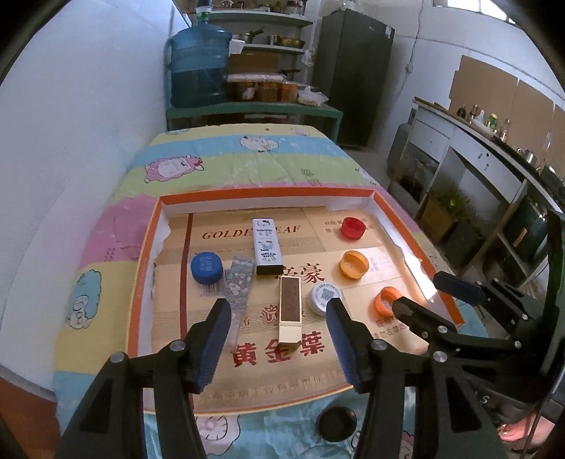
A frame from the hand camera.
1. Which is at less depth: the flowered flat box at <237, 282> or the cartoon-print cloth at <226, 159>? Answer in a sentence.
Of the flowered flat box at <237, 282> and the cartoon-print cloth at <226, 159>, the camera is closer to the flowered flat box.
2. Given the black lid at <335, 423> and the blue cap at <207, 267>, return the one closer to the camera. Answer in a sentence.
The black lid at <335, 423> and the blue cap at <207, 267> differ in depth, and the closer of them is the black lid.
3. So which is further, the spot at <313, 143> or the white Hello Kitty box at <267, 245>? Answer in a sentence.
Between the spot at <313, 143> and the white Hello Kitty box at <267, 245>, the one lying at greater depth is the spot at <313, 143>.
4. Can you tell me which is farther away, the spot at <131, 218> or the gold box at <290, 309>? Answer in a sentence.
Between the spot at <131, 218> and the gold box at <290, 309>, the object deeper in the scene is the spot at <131, 218>.
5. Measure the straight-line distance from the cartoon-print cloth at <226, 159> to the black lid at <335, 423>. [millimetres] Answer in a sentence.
The black lid at <335, 423> lies at a distance from the cartoon-print cloth at <226, 159> of about 419 mm.
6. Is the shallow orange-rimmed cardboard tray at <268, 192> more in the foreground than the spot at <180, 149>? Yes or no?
Yes
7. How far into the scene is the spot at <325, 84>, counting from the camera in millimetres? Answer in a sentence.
The camera sees the spot at <325, 84> at a depth of 1518 mm.
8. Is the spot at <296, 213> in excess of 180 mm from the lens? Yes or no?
Yes
